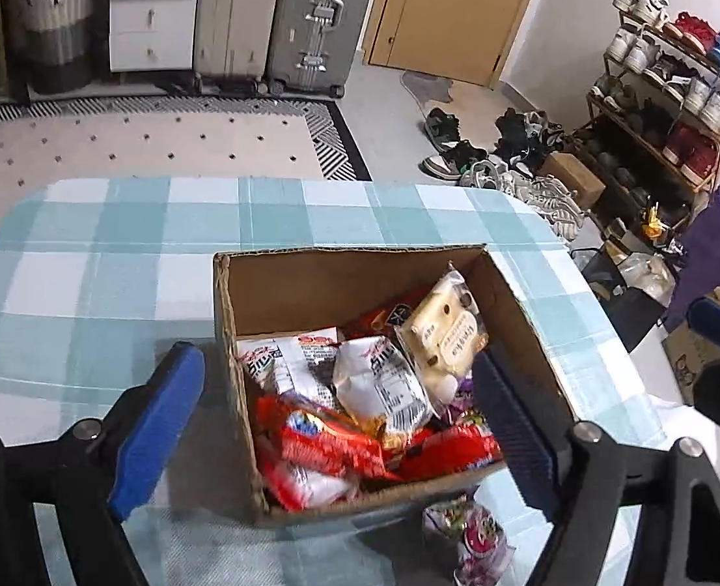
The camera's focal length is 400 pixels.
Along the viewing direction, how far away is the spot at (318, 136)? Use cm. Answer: 165.8 cm
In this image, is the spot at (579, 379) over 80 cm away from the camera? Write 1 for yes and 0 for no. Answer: 0
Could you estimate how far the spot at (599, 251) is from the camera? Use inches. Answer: 50.2 in
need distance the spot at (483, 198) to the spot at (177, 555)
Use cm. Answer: 63.8 cm
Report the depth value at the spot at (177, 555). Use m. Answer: 0.231 m
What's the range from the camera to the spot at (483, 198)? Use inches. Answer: 25.1 in
